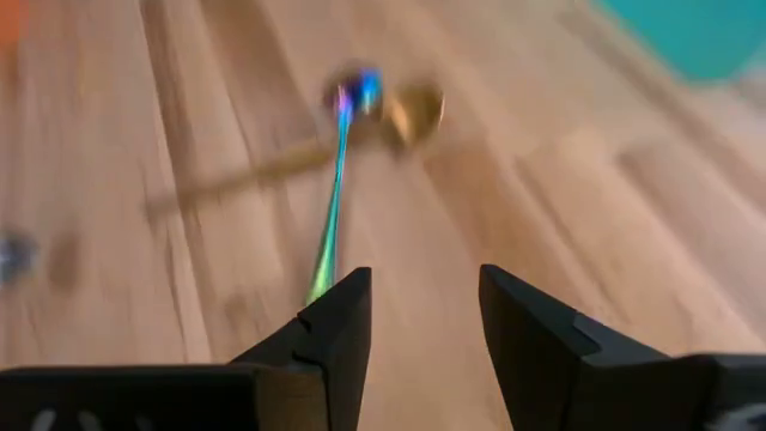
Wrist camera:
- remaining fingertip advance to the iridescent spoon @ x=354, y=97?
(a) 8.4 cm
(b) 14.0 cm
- b
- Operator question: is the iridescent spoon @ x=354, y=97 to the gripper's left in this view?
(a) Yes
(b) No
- a
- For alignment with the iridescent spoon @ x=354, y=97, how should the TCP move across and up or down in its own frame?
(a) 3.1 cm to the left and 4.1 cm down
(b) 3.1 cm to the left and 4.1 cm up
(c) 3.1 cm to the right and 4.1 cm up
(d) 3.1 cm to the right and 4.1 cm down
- b
